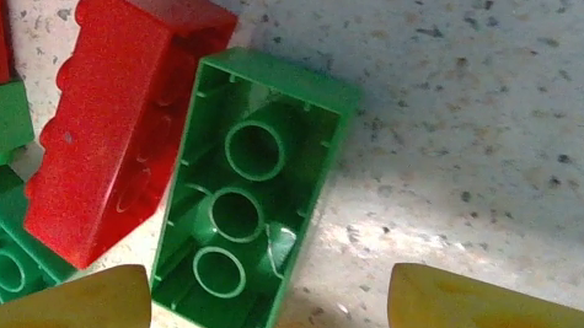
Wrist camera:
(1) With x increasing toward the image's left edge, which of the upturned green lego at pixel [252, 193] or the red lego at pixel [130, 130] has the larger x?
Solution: the red lego
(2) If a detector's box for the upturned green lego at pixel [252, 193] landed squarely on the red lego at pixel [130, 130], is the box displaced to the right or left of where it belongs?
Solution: left
